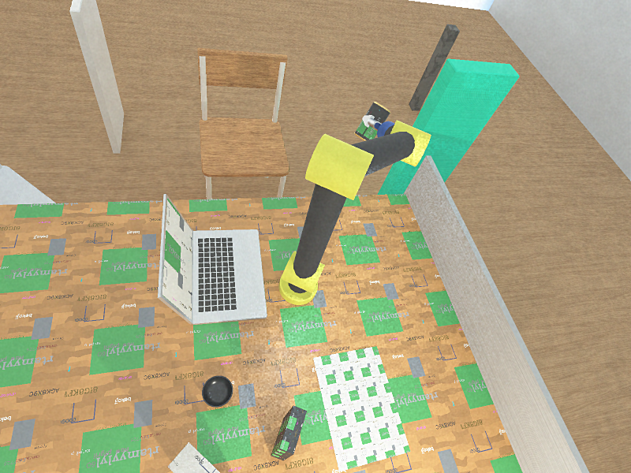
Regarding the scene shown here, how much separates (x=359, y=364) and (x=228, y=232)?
1.997 ft

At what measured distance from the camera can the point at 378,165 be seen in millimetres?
832

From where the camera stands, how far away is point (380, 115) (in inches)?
48.30

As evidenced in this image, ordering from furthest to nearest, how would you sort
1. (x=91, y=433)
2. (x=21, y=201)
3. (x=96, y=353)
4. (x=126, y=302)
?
(x=21, y=201) → (x=126, y=302) → (x=96, y=353) → (x=91, y=433)

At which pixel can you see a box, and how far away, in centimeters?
(289, 433), 85.3 centimeters

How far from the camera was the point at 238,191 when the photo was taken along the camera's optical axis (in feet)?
7.91

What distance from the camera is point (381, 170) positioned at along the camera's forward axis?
109.91 inches

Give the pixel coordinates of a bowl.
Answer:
(217, 391)

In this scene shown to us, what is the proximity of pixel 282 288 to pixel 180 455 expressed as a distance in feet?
1.88

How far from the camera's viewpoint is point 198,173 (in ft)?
7.97

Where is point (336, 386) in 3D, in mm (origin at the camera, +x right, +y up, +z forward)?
(61, -435, 1103)

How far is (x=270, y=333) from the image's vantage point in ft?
3.78

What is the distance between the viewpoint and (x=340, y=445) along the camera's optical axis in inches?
40.08

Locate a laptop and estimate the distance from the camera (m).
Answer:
(210, 271), 1.213 m

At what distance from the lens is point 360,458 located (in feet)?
3.32

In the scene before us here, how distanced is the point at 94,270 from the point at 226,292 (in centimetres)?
40.0

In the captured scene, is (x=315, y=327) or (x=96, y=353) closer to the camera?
(x=96, y=353)

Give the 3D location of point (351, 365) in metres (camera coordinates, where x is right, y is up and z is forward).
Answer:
(0.108, -0.388, 1.147)

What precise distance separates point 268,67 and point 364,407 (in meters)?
1.58

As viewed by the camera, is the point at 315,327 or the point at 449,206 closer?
the point at 315,327
